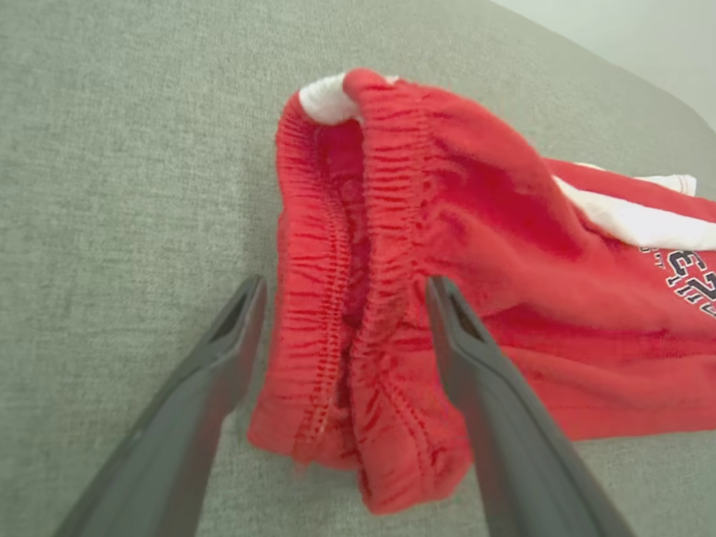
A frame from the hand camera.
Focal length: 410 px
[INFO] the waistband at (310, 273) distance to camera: 98 millimeters
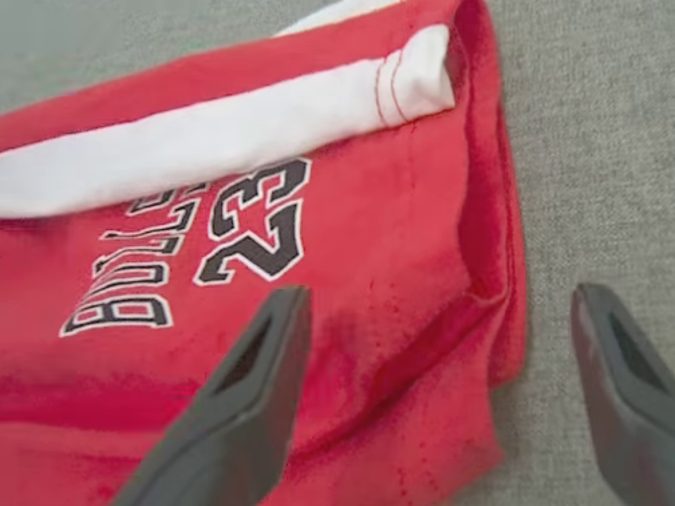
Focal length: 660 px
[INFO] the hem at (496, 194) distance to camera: 134 millimeters
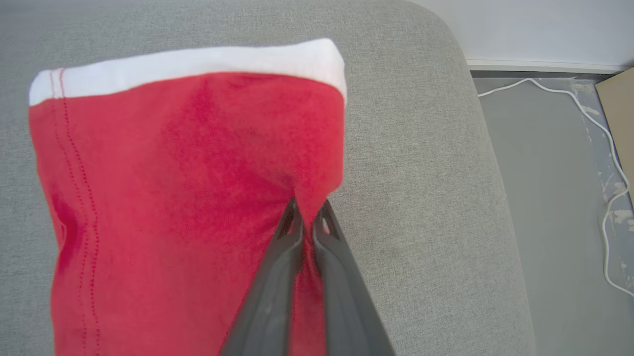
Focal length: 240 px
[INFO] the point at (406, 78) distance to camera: 250 millimeters
